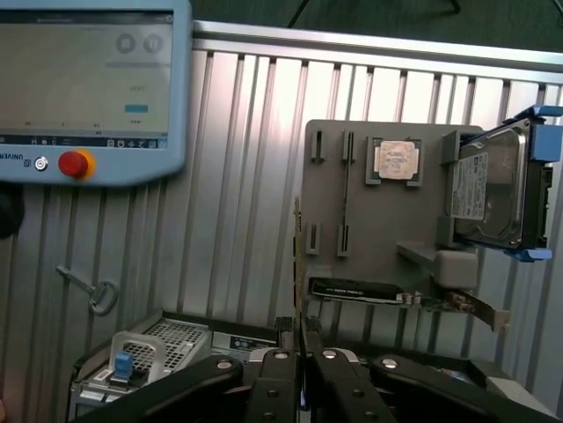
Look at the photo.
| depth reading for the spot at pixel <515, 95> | 402 millimeters. |
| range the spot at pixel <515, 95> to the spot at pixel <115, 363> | 503 millimeters. |
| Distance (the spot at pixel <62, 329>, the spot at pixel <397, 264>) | 442 millimeters. |
